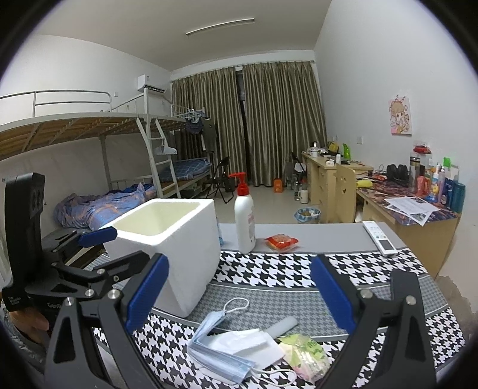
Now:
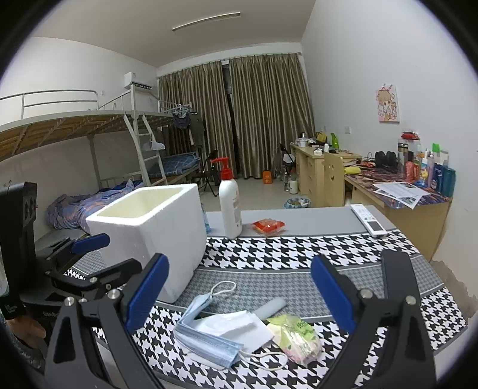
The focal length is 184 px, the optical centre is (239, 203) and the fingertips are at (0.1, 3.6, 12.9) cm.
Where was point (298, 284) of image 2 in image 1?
[309, 303]
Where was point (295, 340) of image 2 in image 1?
[305, 359]
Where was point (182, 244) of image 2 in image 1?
[197, 260]
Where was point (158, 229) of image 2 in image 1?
[174, 248]
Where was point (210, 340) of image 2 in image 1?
[223, 358]
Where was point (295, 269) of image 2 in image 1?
[307, 287]
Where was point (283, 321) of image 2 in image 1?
[294, 341]
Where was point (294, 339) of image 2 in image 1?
[304, 359]
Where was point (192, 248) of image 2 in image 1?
[205, 263]
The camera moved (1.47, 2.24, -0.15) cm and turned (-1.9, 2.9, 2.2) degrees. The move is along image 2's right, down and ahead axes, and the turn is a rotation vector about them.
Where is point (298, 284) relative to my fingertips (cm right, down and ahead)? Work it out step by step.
In image 1: (309, 303)
Lens distortion: too large to triangulate
Depth ≈ 29.0 cm
Right of the camera ≈ 10.3 cm
Down from the camera ≈ 14.3 cm
From the fingertips = (right, down, depth) − fingertips = (10.3, 14.3, 29.0) − (0.1, 3.6, 12.9) = (10.2, 10.7, 16.1) cm
Between the fingers? no
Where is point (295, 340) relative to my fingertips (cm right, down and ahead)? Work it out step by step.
In image 1: (305, 359)
Lens distortion: too large to triangulate
Depth ≈ 16.9 cm
Right of the camera ≈ 6.8 cm
Down from the camera ≈ 16.6 cm
From the fingertips = (right, down, depth) − fingertips = (6.8, 16.6, 16.9) − (0.1, 3.6, 12.9) = (6.7, 13.0, 4.0) cm
Between the fingers? no
